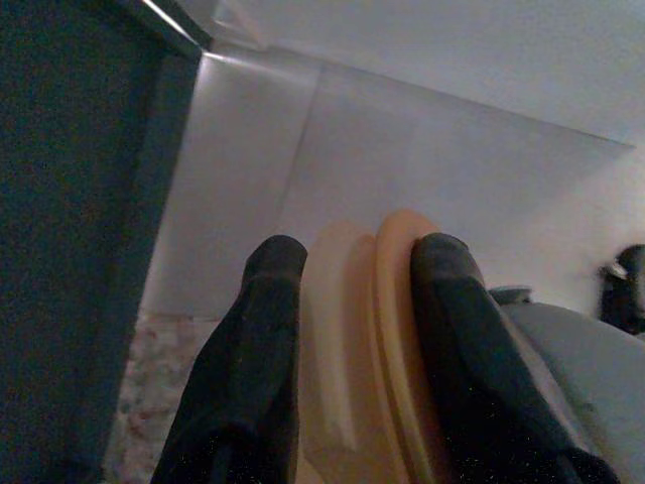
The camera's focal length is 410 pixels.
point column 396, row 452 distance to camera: 6.2 centimetres.
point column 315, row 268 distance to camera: 8.3 centimetres.
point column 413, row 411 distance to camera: 6.3 centimetres.
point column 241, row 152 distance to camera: 67.8 centimetres.
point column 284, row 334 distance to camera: 6.3 centimetres.
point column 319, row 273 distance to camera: 8.2 centimetres.
